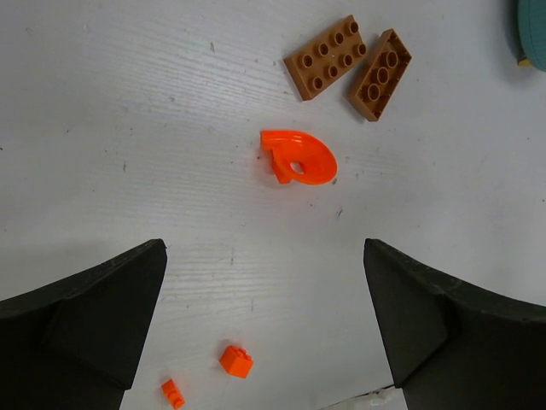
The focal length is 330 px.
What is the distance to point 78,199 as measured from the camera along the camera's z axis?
0.17 metres

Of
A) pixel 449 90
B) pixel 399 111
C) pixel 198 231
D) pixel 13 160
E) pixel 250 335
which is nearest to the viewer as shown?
pixel 13 160

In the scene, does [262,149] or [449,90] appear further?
[449,90]

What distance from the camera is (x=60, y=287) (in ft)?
0.30

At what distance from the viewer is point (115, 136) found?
0.588ft

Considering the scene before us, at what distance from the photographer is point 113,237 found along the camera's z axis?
0.19 meters

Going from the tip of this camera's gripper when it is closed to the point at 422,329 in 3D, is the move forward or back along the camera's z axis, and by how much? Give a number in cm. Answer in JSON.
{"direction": "back", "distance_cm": 5.8}

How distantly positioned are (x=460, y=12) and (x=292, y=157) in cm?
23.4

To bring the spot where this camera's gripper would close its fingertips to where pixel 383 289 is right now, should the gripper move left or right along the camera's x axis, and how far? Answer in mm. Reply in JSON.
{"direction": "right", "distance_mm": 46}

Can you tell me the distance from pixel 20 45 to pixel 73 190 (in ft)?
0.23

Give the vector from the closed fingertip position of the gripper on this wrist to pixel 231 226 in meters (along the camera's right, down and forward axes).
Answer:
(-0.024, -0.005, 0.076)

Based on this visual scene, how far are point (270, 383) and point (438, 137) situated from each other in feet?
0.89

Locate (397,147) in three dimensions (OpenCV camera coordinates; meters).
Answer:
(0.108, -0.056, 0.296)

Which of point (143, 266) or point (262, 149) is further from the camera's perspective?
point (262, 149)

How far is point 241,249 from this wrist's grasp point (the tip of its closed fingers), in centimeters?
8.5

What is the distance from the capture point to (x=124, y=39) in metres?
0.17

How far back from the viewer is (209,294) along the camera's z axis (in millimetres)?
225

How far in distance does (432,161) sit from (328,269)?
15.6 centimetres

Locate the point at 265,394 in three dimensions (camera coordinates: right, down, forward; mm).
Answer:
(-8, 148, 266)

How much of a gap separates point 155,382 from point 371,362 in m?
0.21

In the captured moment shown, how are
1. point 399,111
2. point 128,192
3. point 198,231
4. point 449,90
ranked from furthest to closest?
point 449,90 > point 399,111 > point 198,231 > point 128,192

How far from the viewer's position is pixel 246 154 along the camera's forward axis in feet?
0.73

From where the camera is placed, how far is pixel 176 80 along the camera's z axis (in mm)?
190

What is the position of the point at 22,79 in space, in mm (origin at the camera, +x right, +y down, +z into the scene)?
(-119, -61, 155)

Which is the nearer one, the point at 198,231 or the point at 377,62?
the point at 198,231

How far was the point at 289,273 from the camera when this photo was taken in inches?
10.14

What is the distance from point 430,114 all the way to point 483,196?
0.14m
